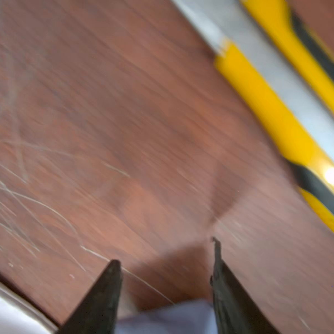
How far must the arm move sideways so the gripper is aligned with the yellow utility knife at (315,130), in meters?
right 0.056 m
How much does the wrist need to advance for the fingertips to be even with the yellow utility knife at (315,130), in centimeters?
0.8 cm
